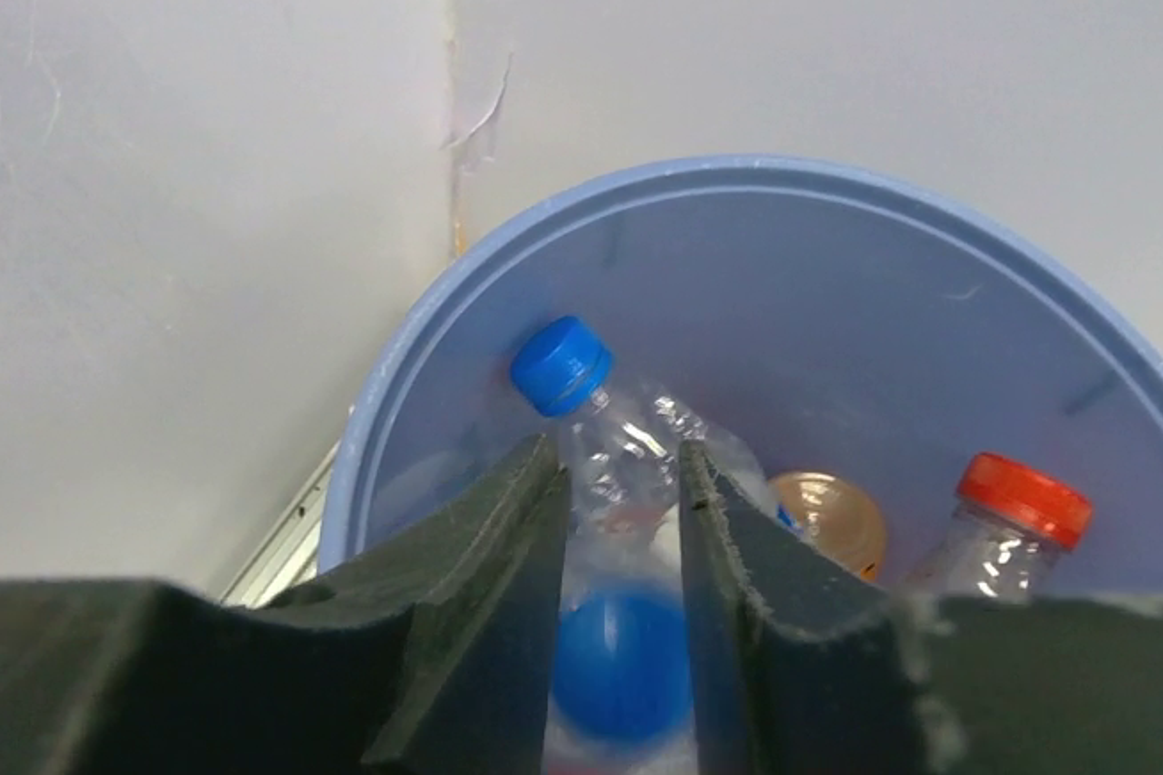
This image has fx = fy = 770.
If the arm slides the red cap @ (x=1005, y=487) to the left in the image, does that move it toward or away from the blue cap @ (x=561, y=365)? toward
Wiping the photo from its left edge toward its right edge, which gets reached sooner, the red cap @ (x=1005, y=487) or the blue cap @ (x=561, y=365)? the blue cap
